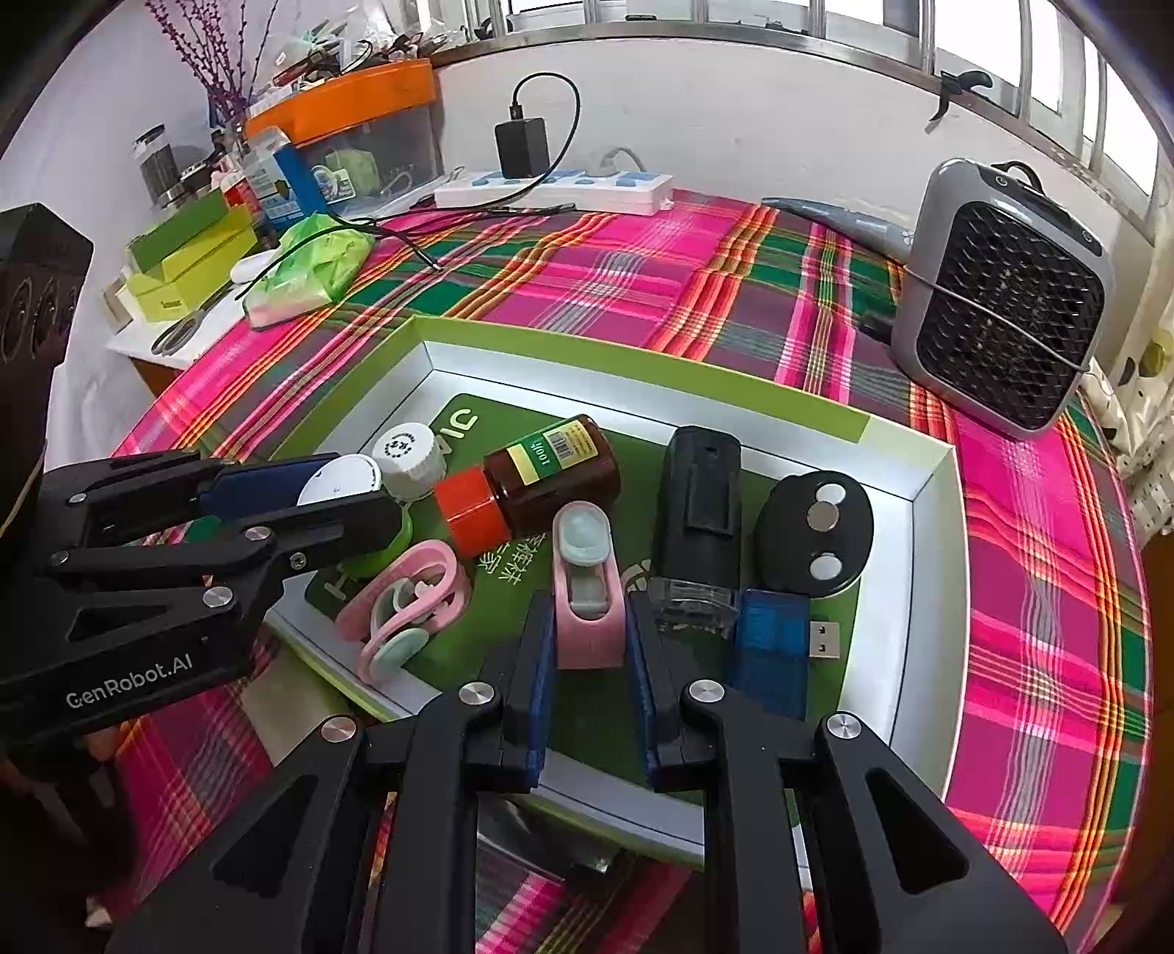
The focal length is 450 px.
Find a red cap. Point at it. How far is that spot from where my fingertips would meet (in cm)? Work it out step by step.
Where the fingertips would meet: pixel (587, 618), depth ≈ 12.9 cm
Red cap: pixel (467, 501), depth ≈ 13.3 cm
Forward = object depth - fingertip depth = 13.3 - 12.9 = 0.4 cm
Right of the fingertips ≈ -3.6 cm
Down from the fingertips ≈ -3.4 cm
Distance = √(forward² + right² + down²) = √(0.4² + (-3.6)² + (-3.4)²) = 5.0 cm
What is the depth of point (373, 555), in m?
0.145
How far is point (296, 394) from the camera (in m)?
0.229
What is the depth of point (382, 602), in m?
0.130
